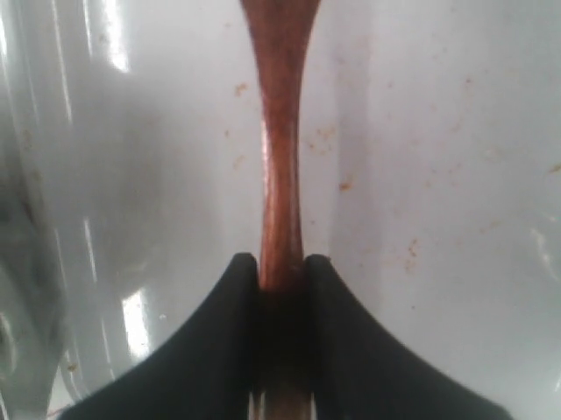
Can you estimate how far the dark reddish-brown wooden spoon at x=280, y=131 is from point x=134, y=385? -> ~2.3 inches
Is the white tray at x=438, y=175 set back farther from the camera than the dark reddish-brown wooden spoon at x=280, y=131? True or false? -> True.
Find the distance between point x=472, y=311 and the camera. -> It's 6.1 inches away.
Quick one: depth of point x=219, y=368? -> Close to 2.7 inches.
Find the distance between point x=113, y=90 and point x=131, y=293. -> Estimated: 2.8 inches.
Estimate the distance between the camera and point x=131, y=293. -> I'd say 6.2 inches.
What's the camera's distance to point x=113, y=90? -> Maybe 5.4 inches.
